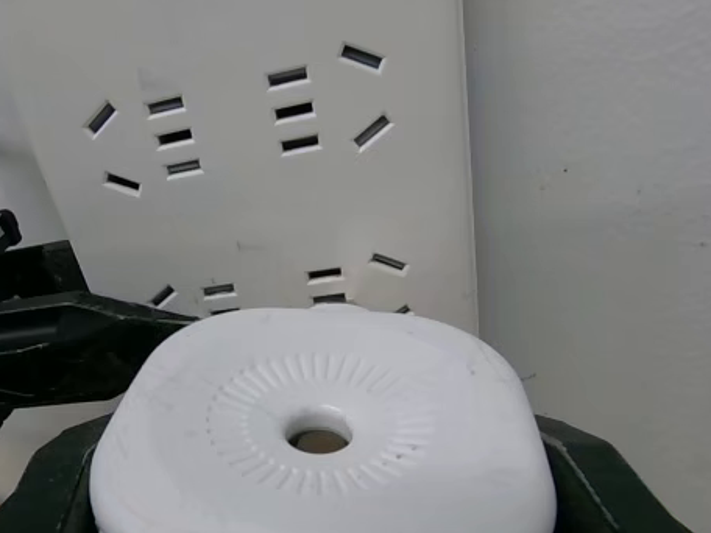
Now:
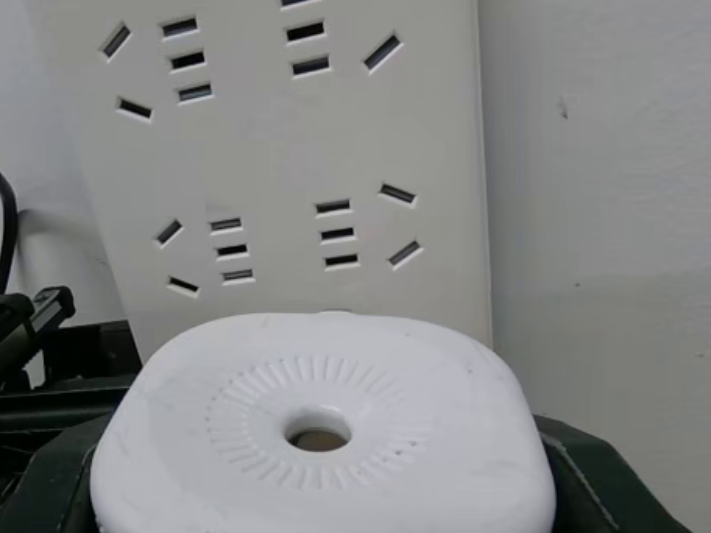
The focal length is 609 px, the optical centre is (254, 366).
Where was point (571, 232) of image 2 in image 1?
[561, 102]
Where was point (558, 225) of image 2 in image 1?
[547, 93]
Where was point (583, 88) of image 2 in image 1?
out of view
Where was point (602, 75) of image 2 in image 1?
out of view
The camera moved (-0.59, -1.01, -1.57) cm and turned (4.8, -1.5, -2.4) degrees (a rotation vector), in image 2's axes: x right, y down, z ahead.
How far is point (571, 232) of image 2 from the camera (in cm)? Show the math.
Same point in image 1: (561, 102)
Lens distortion: small
Without the rotation = (561, 102) rotated by (-4.8, 1.5, 2.4) degrees = (581, 170)
Shift in y = 170 - 232 = -62 px
Pixels from centre = 170 - 366 = -196 px
Depth = (focal length · move down - pixels from centre · move ahead) / shift = (609 · (-1.01) - (-196) · (-1.57)) / (-62) = (-615.09 - 307.72) / (-62) = -922.81 / (-62) = 14.9 cm
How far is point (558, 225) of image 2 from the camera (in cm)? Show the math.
Same point in image 1: (547, 93)
Lens distortion: small
Without the rotation = (547, 93) rotated by (-4.8, 1.5, 2.4) degrees = (567, 161)
Shift in y = 161 - 225 = -64 px
Pixels from centre = 161 - 366 = -205 px
Depth = (focal length · move down - pixels from centre · move ahead) / shift = (609 · (-1.01) - (-205) · (-1.57)) / (-64) = (-615.09 - 321.85) / (-64) = -936.94 / (-64) = 14.6 cm
